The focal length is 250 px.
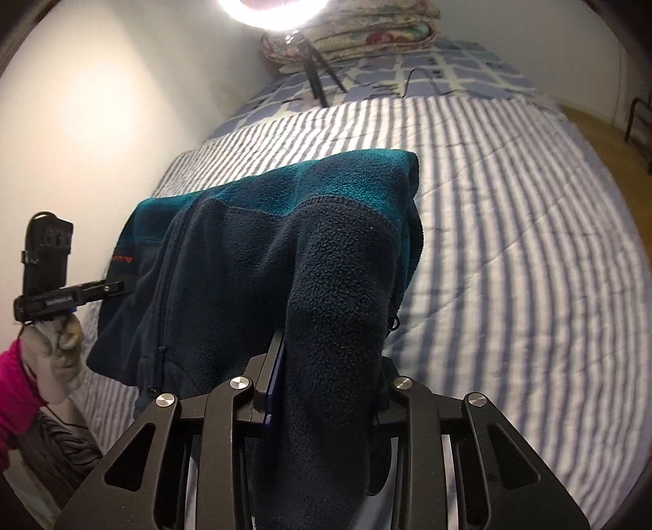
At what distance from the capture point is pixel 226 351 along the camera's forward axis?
0.448 feet

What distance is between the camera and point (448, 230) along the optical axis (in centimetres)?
24.5

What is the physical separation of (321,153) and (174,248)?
30.9 centimetres

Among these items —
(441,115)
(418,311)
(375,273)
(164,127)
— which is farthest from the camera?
(164,127)

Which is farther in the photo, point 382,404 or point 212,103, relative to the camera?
point 212,103

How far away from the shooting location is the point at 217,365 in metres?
0.14

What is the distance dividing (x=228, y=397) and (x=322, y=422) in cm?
3.1

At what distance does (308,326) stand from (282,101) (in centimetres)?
76.8

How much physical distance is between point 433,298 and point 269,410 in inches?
7.48

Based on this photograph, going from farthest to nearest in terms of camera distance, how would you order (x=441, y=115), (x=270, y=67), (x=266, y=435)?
(x=270, y=67)
(x=441, y=115)
(x=266, y=435)

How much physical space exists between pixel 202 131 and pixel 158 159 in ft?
0.62

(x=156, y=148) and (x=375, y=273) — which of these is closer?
(x=375, y=273)

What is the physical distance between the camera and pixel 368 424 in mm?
71

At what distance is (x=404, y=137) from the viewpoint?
356mm

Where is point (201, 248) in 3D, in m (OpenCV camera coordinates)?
(-0.083, -0.012, 0.154)

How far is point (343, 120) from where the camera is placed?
17.37 inches

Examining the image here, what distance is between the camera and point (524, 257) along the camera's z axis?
0.20m

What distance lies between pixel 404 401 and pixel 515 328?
0.602ft

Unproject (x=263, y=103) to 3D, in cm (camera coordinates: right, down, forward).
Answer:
(-20.2, -54.5, 68.9)

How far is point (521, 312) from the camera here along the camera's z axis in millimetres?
178

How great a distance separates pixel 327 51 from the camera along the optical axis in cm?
73.3

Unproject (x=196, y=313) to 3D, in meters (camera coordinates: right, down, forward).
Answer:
(-0.082, 0.030, 0.145)

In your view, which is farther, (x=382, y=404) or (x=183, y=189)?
(x=183, y=189)
